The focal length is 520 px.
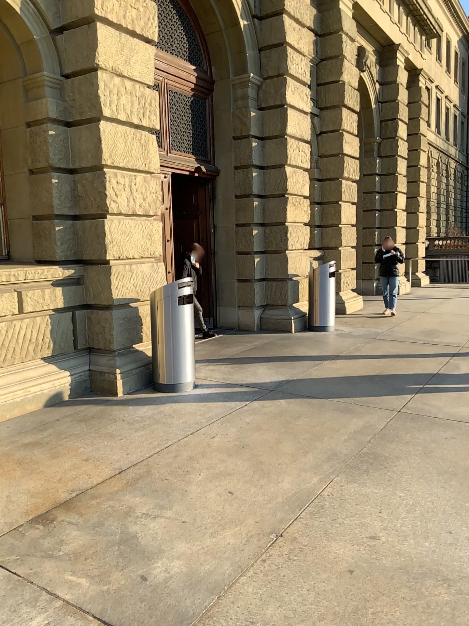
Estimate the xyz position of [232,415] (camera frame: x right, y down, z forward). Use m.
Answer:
(-0.01, 1.04, 4.92)

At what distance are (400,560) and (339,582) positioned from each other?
381 mm

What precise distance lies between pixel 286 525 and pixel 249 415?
1904mm

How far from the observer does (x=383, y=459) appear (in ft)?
12.8

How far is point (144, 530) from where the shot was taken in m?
3.02

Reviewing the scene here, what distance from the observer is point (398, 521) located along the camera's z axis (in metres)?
3.06

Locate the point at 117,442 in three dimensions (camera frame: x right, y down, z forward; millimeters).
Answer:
(-962, 1128, 4289)

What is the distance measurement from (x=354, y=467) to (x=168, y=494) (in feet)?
4.47

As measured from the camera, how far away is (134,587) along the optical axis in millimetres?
2539

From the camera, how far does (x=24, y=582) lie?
260 cm

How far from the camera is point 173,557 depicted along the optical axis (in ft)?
9.07

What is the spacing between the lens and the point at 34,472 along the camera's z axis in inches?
146

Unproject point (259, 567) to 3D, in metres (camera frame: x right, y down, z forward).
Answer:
(0.13, 1.34, 2.67)

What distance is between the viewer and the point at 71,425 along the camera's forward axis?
4648 mm

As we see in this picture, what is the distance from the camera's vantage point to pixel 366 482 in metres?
3.55
